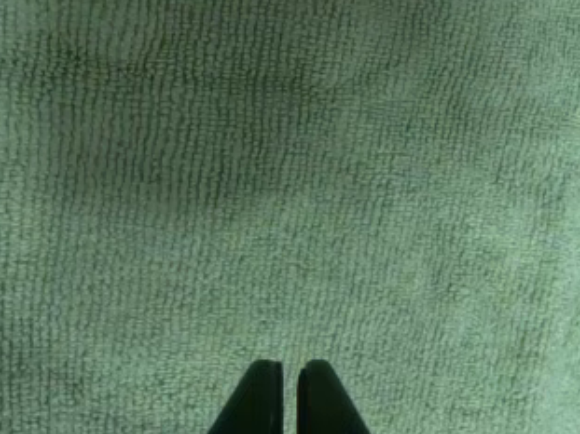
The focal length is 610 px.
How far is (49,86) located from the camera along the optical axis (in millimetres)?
114

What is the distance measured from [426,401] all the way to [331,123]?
7.6cm

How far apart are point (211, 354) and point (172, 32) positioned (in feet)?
0.230

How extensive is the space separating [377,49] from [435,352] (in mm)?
76

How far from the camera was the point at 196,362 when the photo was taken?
5.36 inches

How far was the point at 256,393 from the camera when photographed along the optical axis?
0.081 metres

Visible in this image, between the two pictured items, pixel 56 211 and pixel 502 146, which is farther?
pixel 502 146

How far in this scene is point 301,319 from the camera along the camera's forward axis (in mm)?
141

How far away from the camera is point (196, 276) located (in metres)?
0.131

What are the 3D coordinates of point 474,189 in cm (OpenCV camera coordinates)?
(4.5, -0.7, 14.7)

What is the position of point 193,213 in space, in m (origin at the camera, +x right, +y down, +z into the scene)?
(-0.020, -0.001, 0.128)

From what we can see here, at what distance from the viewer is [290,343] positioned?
142 mm

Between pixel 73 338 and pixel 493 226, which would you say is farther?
pixel 493 226

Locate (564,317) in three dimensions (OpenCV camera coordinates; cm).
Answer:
(7.3, 2.7, 16.4)

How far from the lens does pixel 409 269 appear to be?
0.146 meters

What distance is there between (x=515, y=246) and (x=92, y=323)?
0.103 meters

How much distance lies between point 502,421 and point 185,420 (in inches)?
3.35

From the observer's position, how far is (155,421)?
0.137 m

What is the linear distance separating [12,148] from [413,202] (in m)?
0.087

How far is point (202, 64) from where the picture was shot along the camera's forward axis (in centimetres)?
12.1

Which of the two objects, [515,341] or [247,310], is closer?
[247,310]
